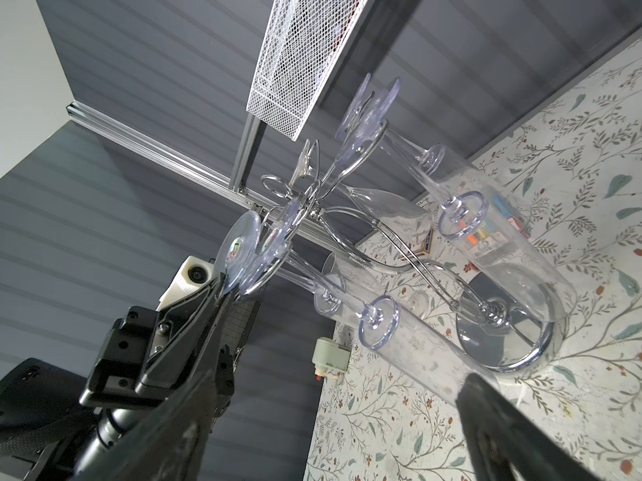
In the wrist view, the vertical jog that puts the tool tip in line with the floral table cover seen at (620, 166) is 0.9 centimetres up.
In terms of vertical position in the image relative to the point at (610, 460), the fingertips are further up.
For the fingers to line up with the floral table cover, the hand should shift 35.2 centimetres right.
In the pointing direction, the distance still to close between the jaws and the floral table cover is 26.5 centimetres.
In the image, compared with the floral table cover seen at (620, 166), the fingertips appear lower.
